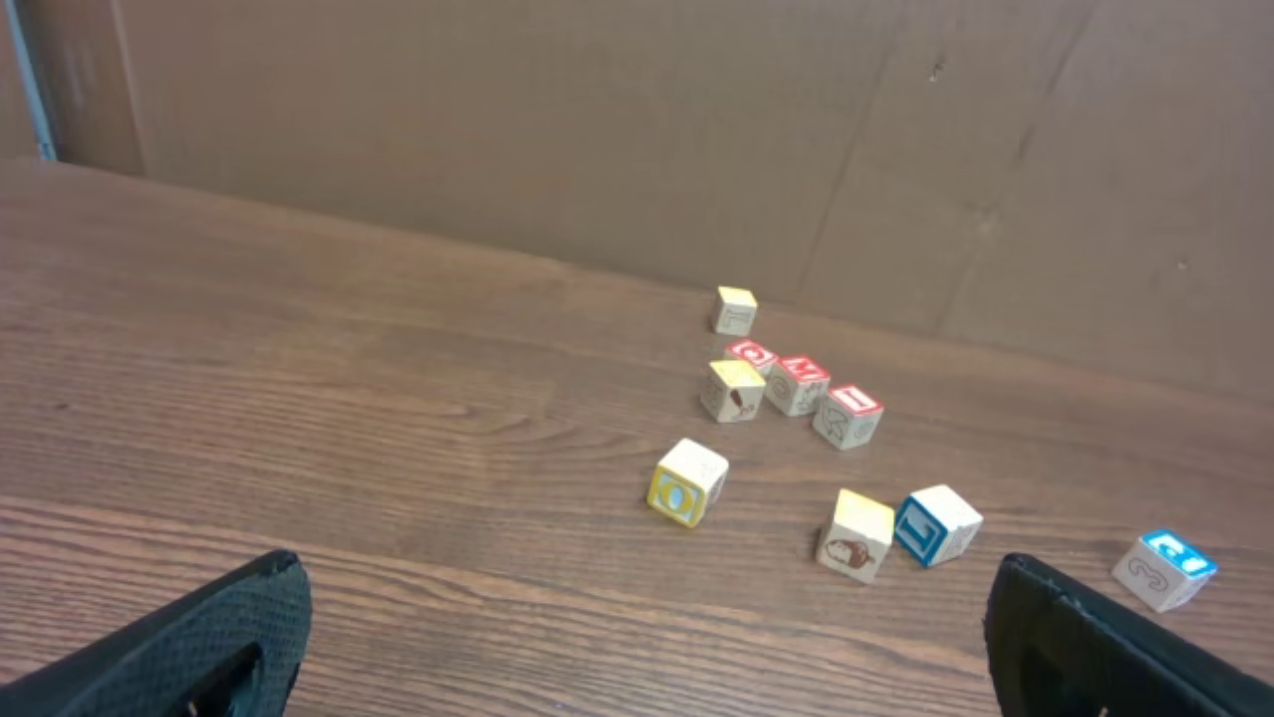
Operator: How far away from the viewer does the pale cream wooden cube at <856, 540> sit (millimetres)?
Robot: It's 324 millimetres away.
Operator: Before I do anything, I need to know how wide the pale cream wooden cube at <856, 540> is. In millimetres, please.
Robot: Roughly 31 millimetres.
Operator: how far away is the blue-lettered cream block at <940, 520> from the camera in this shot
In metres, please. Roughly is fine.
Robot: Estimated at 0.34 metres.
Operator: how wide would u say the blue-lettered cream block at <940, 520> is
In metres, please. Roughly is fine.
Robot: That'd be about 0.04 metres.
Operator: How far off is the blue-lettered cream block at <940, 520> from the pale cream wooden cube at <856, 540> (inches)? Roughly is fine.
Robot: Approximately 2 inches.
